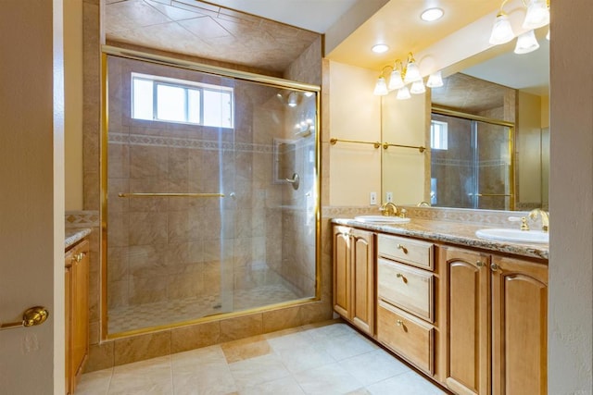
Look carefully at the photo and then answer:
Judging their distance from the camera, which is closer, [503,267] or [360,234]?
[503,267]

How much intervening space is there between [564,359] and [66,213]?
89.6 inches

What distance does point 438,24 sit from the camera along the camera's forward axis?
75.5 inches

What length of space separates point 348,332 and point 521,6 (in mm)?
2399

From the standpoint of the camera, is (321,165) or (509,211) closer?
(509,211)

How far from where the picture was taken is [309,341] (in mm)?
2066

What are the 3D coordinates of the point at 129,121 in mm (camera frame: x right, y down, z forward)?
(-1569, -713, 2641)

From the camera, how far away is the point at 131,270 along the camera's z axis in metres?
2.70

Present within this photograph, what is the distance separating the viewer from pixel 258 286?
2969 millimetres

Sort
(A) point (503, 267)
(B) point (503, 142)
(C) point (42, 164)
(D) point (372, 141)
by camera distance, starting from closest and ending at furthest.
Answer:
(C) point (42, 164) → (A) point (503, 267) → (B) point (503, 142) → (D) point (372, 141)

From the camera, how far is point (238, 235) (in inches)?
120

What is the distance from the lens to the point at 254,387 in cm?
157

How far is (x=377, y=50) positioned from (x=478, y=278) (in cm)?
187

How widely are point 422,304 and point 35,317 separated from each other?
162 centimetres

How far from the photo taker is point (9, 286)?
57cm

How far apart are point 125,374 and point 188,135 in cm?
208

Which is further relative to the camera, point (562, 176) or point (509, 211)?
point (509, 211)

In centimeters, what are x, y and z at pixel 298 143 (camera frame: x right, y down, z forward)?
(2, -54, 285)

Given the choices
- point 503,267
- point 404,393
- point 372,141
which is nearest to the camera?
point 503,267

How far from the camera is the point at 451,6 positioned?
1.72 meters

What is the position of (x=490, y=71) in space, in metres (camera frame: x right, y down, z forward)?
(1.28, -0.83, 1.86)

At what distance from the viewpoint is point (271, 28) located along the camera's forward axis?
2.33 meters

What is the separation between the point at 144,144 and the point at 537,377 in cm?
314
